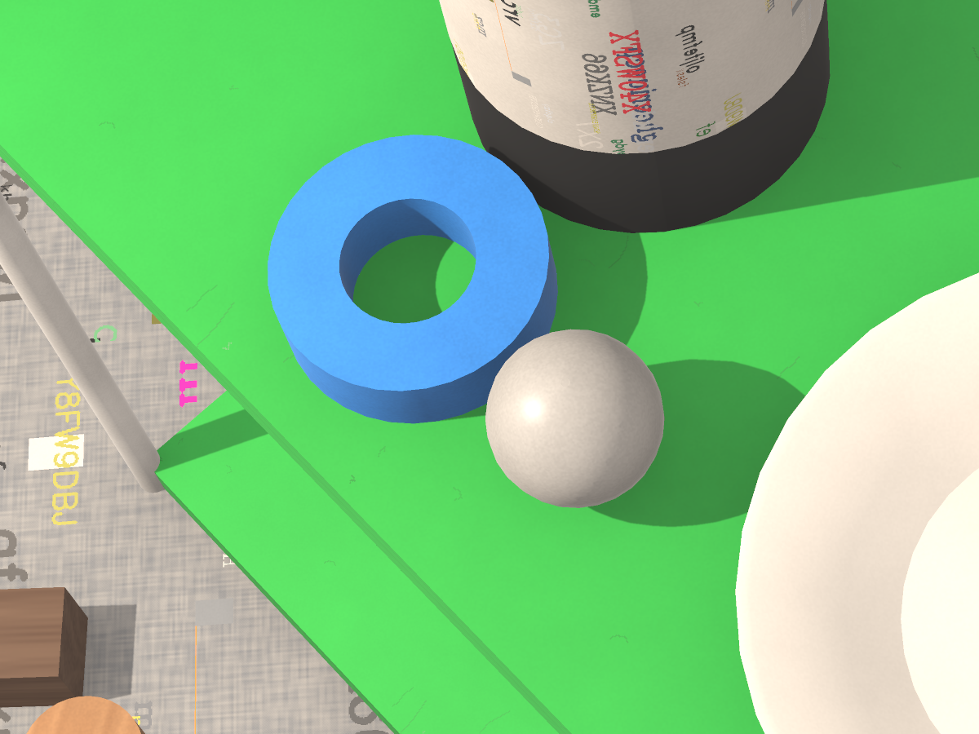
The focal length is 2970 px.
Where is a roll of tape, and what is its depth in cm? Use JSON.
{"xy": [386, 212], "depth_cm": 69.6}
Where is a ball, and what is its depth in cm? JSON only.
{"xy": [574, 418], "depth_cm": 64.4}
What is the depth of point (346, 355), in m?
0.678
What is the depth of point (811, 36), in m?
0.669
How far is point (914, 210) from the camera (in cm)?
69.6
